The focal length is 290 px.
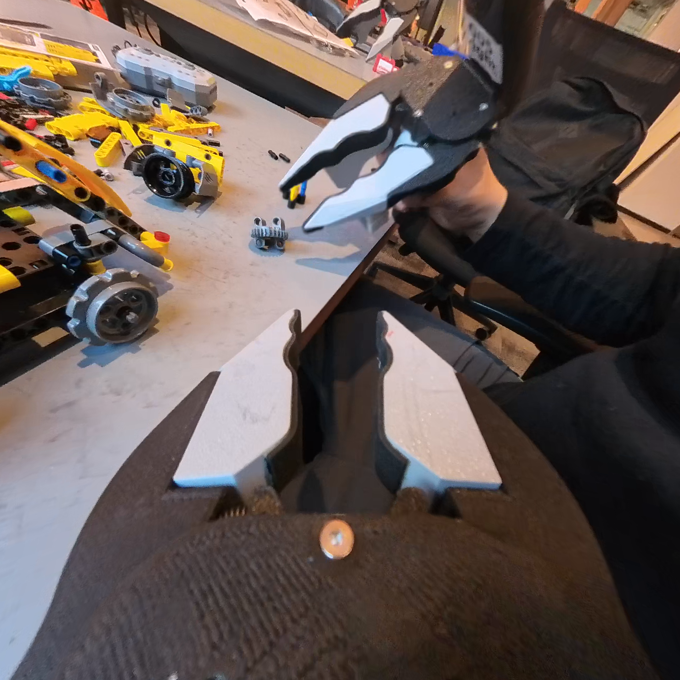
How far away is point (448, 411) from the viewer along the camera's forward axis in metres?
0.079

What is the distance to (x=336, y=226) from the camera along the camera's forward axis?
0.953 feet

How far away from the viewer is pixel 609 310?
0.292 meters

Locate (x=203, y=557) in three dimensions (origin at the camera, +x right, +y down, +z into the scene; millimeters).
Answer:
(-23, 36, 47)

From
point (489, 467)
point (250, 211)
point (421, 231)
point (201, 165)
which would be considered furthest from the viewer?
point (421, 231)

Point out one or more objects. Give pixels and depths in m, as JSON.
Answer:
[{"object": "grey battery box", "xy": [165, 77], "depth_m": 0.348}, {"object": "grey table", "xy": [206, 353], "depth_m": 0.159}]

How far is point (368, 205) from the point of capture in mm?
206

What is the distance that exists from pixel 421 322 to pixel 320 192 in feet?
0.631

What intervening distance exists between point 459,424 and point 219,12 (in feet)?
2.279

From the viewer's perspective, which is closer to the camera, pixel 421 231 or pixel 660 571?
pixel 660 571

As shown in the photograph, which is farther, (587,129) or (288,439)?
(587,129)

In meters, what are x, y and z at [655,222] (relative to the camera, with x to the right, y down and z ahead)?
(4.696, -1.755, 4.252)

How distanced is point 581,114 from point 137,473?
1.094 m

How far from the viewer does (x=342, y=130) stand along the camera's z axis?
214mm

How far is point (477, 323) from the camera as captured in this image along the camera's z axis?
1436 millimetres

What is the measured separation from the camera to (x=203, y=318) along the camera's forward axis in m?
0.172

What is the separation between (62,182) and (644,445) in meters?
0.312

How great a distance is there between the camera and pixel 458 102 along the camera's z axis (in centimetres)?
20.0
